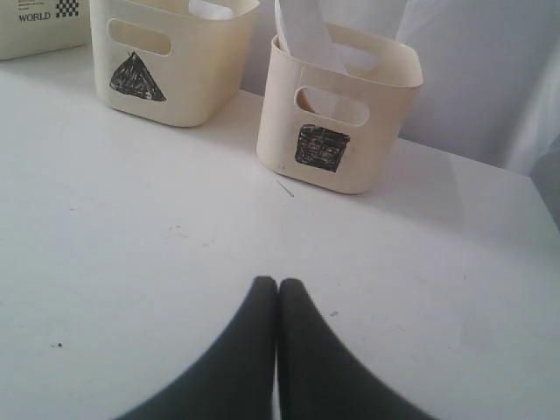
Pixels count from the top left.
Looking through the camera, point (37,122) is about 517 millimeters away.
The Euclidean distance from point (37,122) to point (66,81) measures 144 millimeters.
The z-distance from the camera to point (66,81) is 635 millimeters.
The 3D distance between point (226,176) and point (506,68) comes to 478 millimeters.
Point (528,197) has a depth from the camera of 619 millimeters.
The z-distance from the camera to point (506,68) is 674 millimeters.
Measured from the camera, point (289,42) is 454 millimeters away.
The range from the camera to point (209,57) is 530 millimeters.
